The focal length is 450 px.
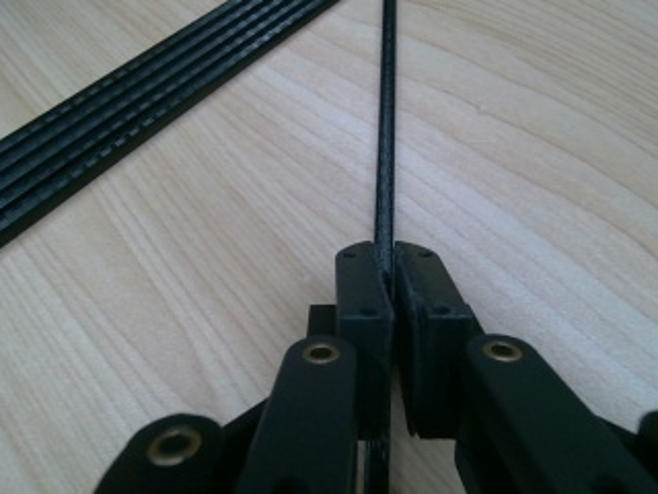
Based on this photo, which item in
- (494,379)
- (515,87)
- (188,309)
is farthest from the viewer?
(515,87)

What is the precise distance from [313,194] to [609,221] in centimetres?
8.2

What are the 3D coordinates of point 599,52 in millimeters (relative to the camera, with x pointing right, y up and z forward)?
(88, 63, 142)

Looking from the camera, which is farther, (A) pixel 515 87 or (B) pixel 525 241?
(A) pixel 515 87

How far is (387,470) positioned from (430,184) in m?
0.07

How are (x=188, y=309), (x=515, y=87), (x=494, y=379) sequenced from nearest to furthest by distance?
(x=494, y=379) → (x=188, y=309) → (x=515, y=87)

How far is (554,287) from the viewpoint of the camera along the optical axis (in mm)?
112

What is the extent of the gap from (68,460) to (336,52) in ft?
0.44

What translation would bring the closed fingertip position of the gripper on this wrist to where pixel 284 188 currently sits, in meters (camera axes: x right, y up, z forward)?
(-0.025, 0.023, 0.016)

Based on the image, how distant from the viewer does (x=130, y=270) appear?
0.12 metres

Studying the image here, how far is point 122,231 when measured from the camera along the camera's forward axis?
0.12m

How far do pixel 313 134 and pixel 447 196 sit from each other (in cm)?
4.4

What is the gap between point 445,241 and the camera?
0.389 feet

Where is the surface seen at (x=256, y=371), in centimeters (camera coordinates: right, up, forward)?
(-1.7, -3.0, 10.8)

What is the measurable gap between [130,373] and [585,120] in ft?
0.47

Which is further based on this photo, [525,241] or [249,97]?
[249,97]

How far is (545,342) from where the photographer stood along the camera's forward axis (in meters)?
0.11

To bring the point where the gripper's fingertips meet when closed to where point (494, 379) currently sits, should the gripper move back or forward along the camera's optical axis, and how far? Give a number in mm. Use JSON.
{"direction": "back", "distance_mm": 52}

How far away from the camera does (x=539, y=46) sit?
5.66 inches

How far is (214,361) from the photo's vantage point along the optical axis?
11.0 cm

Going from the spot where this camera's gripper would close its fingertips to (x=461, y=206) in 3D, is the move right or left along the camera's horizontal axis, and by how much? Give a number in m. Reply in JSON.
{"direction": "right", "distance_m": 0.024}

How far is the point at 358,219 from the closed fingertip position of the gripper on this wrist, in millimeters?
18

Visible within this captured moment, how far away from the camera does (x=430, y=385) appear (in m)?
0.07

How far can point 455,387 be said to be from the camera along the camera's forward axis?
0.07 metres

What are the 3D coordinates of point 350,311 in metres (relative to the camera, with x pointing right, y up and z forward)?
(0.004, -0.011, 0.074)

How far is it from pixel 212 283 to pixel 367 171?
0.173 ft

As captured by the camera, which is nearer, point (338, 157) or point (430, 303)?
point (430, 303)
